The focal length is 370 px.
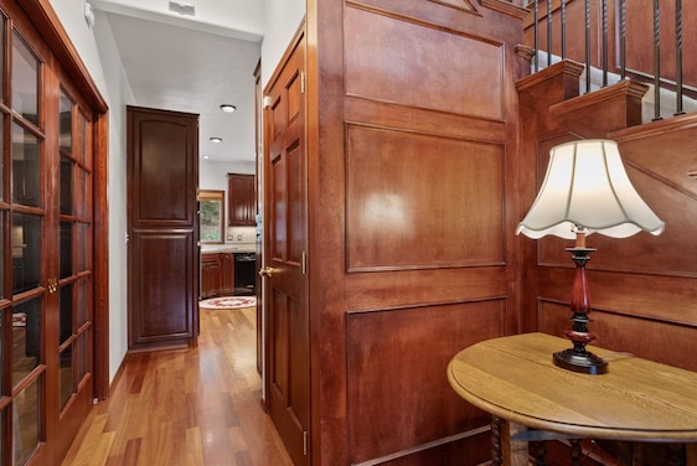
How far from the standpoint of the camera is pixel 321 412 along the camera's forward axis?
1462mm

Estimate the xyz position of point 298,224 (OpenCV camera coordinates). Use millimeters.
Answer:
(-240, -38, 1775)

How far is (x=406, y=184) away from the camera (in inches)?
63.6

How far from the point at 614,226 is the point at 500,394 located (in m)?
0.56

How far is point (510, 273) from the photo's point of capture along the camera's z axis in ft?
6.00

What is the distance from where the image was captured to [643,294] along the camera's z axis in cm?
138

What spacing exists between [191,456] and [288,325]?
2.77ft

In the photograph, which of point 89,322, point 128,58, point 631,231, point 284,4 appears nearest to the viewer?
point 631,231

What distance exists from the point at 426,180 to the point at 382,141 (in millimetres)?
264

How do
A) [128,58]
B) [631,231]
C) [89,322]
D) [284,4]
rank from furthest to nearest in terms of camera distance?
[128,58]
[89,322]
[284,4]
[631,231]

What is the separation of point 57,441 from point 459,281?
2.07 metres

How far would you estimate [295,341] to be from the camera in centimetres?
181

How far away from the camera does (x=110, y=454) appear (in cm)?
192

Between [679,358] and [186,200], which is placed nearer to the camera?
[679,358]

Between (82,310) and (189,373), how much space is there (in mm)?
1104

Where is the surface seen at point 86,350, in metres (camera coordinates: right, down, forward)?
(-1.66, 0.74, 2.34)

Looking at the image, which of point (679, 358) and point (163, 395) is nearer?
point (679, 358)

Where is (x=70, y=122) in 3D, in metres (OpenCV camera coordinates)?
(-1.52, -0.61, 2.04)

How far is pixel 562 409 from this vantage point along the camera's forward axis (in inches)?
35.4

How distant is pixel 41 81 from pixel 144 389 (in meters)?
2.14

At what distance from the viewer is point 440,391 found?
167cm

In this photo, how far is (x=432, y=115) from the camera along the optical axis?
1.66m
